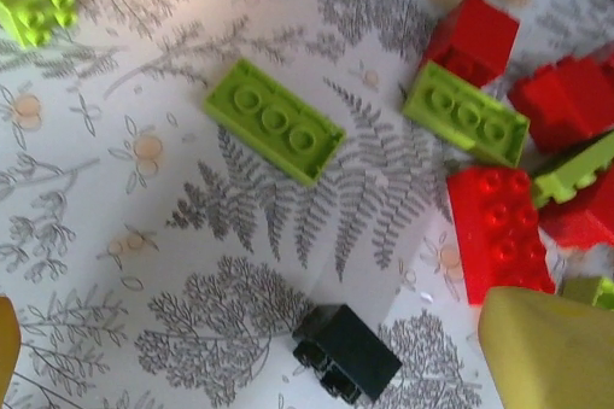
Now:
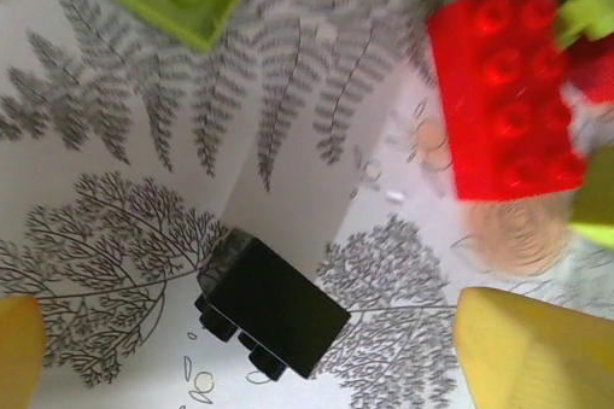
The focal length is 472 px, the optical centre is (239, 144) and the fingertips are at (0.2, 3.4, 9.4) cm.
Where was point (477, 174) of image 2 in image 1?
[481, 285]
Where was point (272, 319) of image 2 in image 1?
[354, 357]
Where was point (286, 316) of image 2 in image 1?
[362, 357]
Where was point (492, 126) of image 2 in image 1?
[491, 252]
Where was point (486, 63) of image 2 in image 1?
[486, 211]
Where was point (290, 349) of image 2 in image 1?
[365, 378]
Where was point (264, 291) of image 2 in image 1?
[349, 339]
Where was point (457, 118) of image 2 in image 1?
[468, 245]
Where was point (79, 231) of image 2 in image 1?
[217, 293]
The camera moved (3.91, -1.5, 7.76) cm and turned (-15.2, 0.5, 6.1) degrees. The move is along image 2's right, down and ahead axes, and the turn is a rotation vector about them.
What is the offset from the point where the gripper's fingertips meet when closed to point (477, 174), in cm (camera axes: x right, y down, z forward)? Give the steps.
Match in image 1: (481, 285)
Lens distortion: small
Corrected for the turn = (481, 285) rotated by (15.2, -0.5, -6.1) degrees = (474, 131)
Shift in y = 131 - 174 = -43 px
Pixels from centre = 131 - 144 = -13 px
Depth = (focal length × move down - pixels from centre × move ahead) / shift = (472 × (-1.5) - (-13) × 7.76) / (-43) = (-708 - (-100.88)) / (-43) = -607.12 / (-43) = 14.1 cm
Right of the camera = (x - centre x) × depth / focal length = (477 - 239) × 14.1 / 472 = 7.1 cm
Down from the camera = (y - centre y) × depth / focal length = (174 - 144) × 14.1 / 472 = 0.9 cm
From the fingertips = (right, down, depth) - fingertips = (7.1, 0.9, 14.1) - (0.2, 3.4, 9.4) = (6.9, -2.5, 4.7) cm
Between the fingers? no
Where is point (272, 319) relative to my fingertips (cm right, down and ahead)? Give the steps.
Match in image 1: (354, 357)
Lens distortion: small
Corrected for the turn = (354, 357) rotated by (15.2, -0.5, -6.1) degrees = (355, 208)
Shift in y = 208 - 319 = -111 px
Pixels from centre = 208 - 144 = 64 px
Depth = (focal length × move down - pixels from centre × move ahead) / shift = (472 × (-1.5) - 64 × 7.76) / (-111) = (-708 - 496.64) / (-111) = -1204.64 / (-111) = 10.9 cm
Right of the camera = (x - centre x) × depth / focal length = (272 - 239) × 10.9 / 472 = 0.8 cm
Down from the camera = (y - centre y) × depth / focal length = (319 - 144) × 10.9 / 472 = 4.0 cm
From the fingertips = (right, down, depth) - fingertips = (0.8, 4.0, 10.9) - (0.2, 3.4, 9.4) = (0.6, 0.6, 1.5) cm
Between the fingers? maybe
